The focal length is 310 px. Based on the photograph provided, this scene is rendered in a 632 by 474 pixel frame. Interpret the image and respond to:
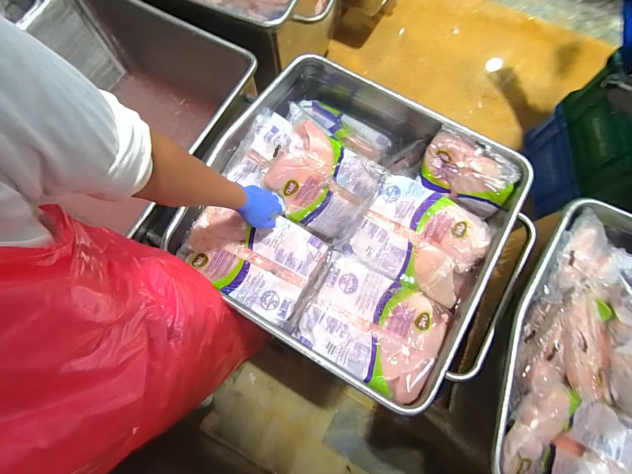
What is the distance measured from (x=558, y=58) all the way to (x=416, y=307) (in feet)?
5.939

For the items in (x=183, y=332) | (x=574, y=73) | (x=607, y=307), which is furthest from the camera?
(x=574, y=73)

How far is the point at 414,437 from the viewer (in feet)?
3.867

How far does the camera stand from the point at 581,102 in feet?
3.885

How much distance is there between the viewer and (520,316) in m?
0.651

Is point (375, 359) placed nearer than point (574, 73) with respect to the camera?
Yes

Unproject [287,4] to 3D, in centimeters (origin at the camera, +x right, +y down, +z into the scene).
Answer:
(-8.4, -68.3, 91.5)

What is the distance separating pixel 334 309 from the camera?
2.222 ft

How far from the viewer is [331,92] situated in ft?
2.993

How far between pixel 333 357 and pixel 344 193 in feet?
1.303

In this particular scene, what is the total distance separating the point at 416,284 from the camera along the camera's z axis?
731 mm

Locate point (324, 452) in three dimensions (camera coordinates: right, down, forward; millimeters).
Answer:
(32, 830, 1197)

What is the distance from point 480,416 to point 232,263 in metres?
0.813

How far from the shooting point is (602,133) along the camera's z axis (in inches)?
43.36

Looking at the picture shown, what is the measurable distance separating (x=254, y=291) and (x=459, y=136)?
622 mm

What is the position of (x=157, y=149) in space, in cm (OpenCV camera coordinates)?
(-18.9, -10.4, 37.0)

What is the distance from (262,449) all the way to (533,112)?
1943 mm

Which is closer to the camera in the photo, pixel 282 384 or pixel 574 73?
pixel 282 384

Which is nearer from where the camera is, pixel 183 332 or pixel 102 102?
pixel 102 102

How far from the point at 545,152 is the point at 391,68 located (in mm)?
874

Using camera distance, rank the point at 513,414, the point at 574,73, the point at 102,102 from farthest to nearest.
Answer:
the point at 574,73, the point at 513,414, the point at 102,102

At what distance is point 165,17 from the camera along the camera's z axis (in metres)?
0.892

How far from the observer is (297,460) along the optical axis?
119.6cm
